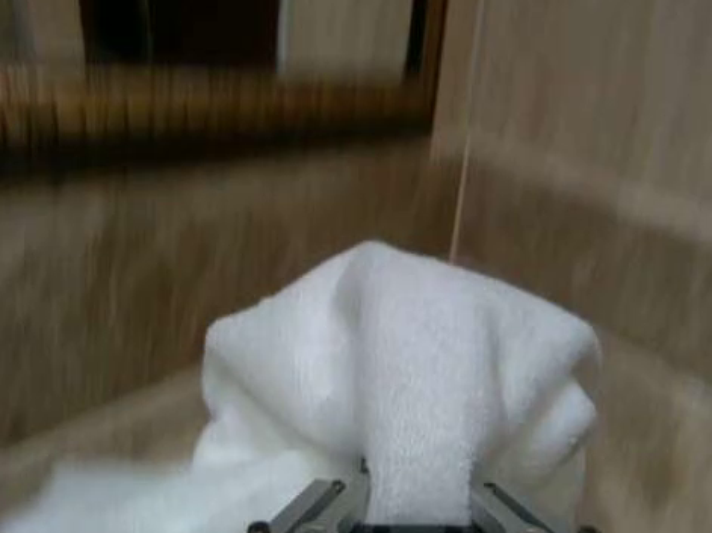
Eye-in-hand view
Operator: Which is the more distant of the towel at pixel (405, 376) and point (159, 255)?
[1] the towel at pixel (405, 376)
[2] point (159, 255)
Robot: 2
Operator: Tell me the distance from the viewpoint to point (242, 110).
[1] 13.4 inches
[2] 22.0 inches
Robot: 1
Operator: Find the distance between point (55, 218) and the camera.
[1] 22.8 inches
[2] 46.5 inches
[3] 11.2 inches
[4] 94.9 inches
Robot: 3
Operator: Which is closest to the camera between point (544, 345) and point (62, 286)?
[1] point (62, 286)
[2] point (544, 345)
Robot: 2
